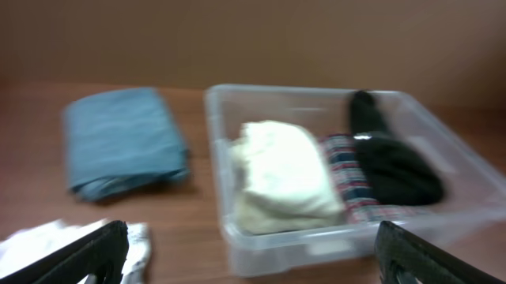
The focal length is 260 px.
Query: left/right distance from the fingertips to the plaid shirt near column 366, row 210
Options: 157 mm right | 157 mm left
Result: 157 mm right
Query: sideways + vertical offset from gripper axis to the white garment near column 32, row 243
Options: 260 mm right, then 166 mm up | 260 mm left, then 166 mm up | 260 mm left, then 166 mm down | 260 mm right, then 166 mm down
Result: 260 mm left, then 166 mm down
Query: how far from the blue cloth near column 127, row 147 are the gripper tips right now
Options: 667 mm | 369 mm
Result: 369 mm
Query: how far do the fingers have to go forward to get to the white garment near column 32, row 243
Options: 145 mm | 253 mm
Result: 145 mm
